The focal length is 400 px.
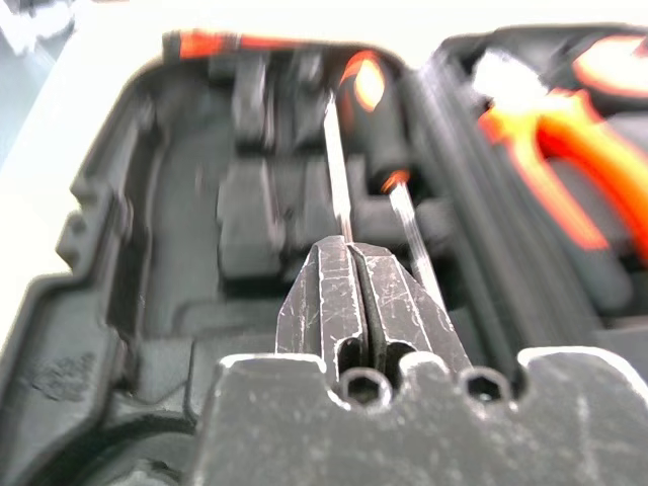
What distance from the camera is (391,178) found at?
159 mm

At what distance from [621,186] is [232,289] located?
14.4cm

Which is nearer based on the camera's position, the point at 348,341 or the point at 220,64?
the point at 348,341

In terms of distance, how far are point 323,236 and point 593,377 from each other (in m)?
0.095

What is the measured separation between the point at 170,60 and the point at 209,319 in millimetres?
138

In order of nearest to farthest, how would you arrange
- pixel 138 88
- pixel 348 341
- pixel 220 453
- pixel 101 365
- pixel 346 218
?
pixel 220 453
pixel 348 341
pixel 101 365
pixel 346 218
pixel 138 88

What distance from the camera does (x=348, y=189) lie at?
15.2cm

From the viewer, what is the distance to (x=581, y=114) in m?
0.169

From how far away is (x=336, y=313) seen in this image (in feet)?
0.218

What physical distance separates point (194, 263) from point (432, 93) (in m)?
0.124

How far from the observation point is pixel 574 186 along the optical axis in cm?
15.0

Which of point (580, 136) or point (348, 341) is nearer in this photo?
point (348, 341)

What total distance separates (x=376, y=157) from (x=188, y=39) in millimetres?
123

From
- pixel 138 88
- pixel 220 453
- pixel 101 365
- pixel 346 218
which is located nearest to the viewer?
pixel 220 453

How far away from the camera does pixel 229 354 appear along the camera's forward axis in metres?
0.100

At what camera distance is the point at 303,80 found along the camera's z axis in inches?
7.84

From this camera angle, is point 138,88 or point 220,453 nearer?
point 220,453

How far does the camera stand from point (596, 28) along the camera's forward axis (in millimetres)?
215

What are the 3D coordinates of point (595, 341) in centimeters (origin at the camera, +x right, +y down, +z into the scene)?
(7.4, 2.8, 10.8)

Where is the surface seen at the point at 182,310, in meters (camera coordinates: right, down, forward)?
(-0.049, 0.025, 0.138)

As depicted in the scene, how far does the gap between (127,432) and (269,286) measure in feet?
0.192

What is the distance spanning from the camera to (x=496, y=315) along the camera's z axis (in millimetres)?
117

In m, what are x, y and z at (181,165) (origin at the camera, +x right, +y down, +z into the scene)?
(-0.064, -0.033, 0.181)
